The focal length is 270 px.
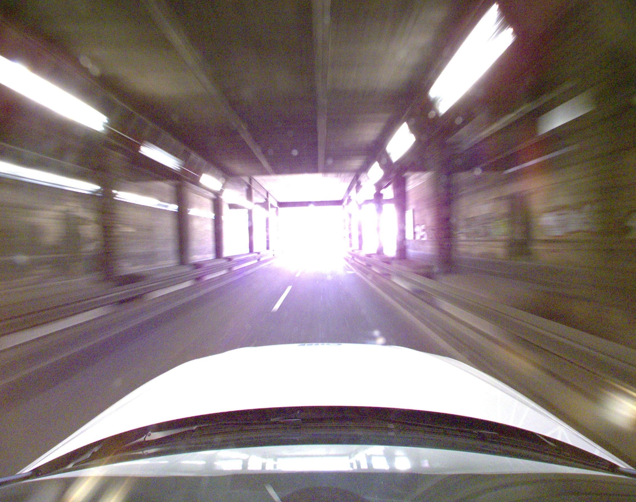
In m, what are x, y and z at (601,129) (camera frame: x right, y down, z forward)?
(2.69, -1.14, 2.57)

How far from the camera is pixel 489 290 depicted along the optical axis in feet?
12.8

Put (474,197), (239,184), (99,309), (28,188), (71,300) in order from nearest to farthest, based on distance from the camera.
(71,300) → (99,309) → (28,188) → (474,197) → (239,184)

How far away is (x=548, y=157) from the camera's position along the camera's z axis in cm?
1057

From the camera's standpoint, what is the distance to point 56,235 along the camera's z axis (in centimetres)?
1120

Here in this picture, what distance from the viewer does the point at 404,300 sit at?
638 cm

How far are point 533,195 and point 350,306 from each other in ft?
33.6

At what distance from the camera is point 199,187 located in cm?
1132

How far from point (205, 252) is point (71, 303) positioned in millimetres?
21717

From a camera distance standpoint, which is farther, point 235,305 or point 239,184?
point 239,184

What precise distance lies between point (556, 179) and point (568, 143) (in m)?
9.84

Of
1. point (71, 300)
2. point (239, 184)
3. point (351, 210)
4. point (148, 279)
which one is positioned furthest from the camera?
point (351, 210)

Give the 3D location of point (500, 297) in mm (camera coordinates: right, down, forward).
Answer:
(2373, 593, 3605)

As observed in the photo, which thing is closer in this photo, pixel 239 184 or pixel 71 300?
pixel 71 300

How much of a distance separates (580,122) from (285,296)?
6634mm

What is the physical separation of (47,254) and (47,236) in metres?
0.70

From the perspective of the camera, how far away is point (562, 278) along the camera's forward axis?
7896 millimetres

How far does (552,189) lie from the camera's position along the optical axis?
34.3 ft

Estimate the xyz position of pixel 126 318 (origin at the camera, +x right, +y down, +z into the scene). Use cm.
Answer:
(-392, 135, 564)

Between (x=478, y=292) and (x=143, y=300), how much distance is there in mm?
7393

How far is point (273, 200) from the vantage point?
29.1 metres

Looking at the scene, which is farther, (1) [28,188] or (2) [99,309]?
(1) [28,188]

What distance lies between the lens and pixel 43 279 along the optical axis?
10601 mm
